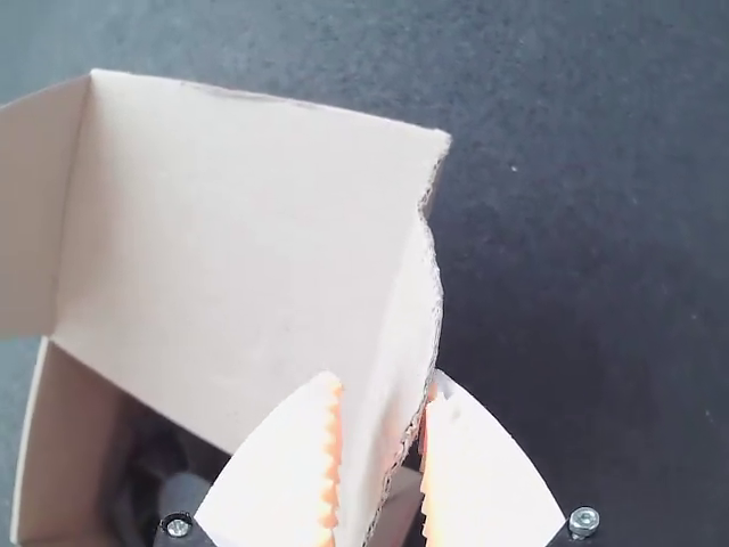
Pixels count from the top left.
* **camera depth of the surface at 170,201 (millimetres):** 218
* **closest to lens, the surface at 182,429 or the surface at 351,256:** surface at 351,256
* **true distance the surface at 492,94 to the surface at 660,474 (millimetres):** 203
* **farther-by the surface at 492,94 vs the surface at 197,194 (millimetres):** 86
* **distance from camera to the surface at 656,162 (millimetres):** 267
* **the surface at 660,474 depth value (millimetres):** 244
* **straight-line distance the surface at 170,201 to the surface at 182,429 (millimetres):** 133
